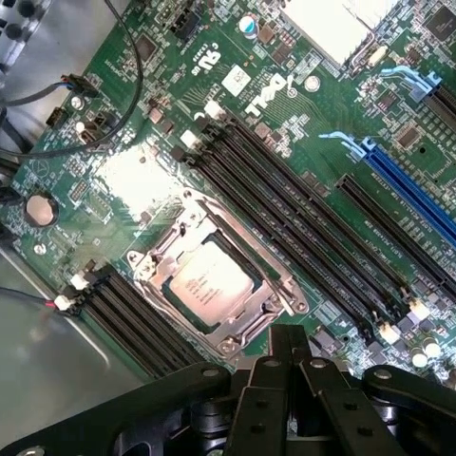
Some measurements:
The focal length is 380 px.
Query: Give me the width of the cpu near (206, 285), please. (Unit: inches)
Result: 1.5 inches, roughly.
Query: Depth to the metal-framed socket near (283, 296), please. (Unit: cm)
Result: Estimated at 21.8 centimetres.
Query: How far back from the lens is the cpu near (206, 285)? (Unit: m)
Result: 0.223 metres or so.
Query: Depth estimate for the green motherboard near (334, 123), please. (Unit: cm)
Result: Maybe 19.8 centimetres.
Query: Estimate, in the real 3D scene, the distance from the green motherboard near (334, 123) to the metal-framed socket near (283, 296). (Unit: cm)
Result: 10.1 centimetres or so.
